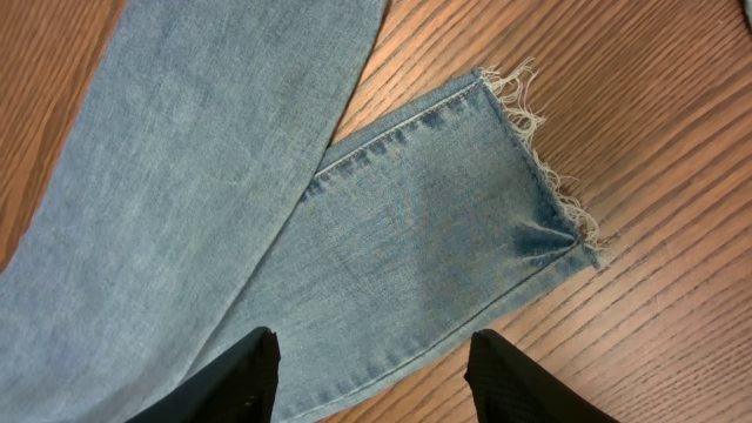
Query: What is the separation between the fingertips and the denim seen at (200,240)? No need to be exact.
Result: 21 centimeters
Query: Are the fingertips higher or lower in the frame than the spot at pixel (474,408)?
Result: higher
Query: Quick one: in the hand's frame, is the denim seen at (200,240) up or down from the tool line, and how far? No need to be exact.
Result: 6 centimeters down
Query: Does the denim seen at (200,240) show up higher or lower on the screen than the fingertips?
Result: higher
